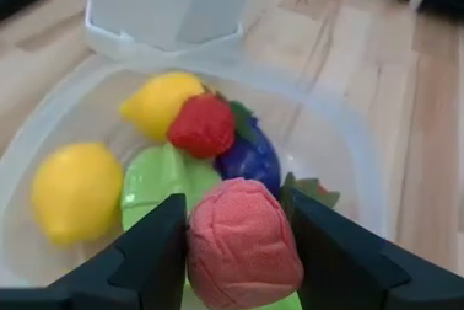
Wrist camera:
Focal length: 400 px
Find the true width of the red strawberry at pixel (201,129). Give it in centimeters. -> 2.9 centimeters
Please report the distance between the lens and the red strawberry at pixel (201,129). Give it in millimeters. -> 186 millimeters
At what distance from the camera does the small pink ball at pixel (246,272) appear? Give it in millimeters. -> 85 millimeters
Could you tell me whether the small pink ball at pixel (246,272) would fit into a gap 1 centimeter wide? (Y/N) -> N
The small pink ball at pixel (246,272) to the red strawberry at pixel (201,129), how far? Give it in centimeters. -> 10.6 centimeters
